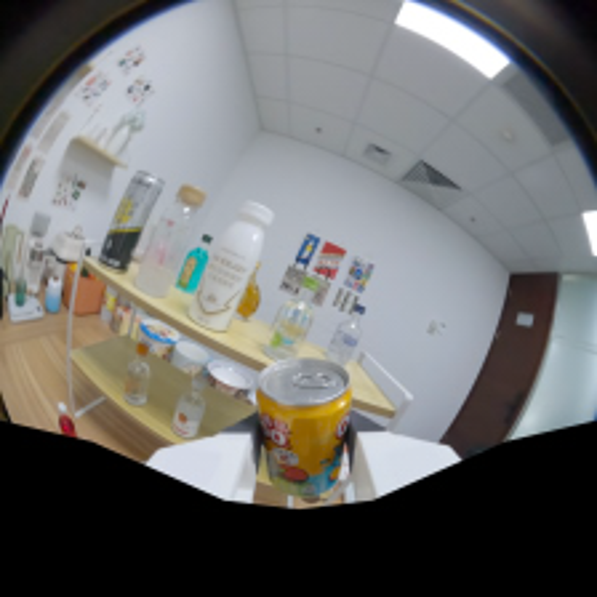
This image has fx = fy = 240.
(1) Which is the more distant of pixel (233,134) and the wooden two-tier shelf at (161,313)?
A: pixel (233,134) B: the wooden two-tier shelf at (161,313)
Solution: A
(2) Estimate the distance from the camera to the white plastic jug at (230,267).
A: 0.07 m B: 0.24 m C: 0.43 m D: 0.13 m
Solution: B
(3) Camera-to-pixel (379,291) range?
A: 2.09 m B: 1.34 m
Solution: A
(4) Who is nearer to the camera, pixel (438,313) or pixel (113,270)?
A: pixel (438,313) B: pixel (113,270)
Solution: B
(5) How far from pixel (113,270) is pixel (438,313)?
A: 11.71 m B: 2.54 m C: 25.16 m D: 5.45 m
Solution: B
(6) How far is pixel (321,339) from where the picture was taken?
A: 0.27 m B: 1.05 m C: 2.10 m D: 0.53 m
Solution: C
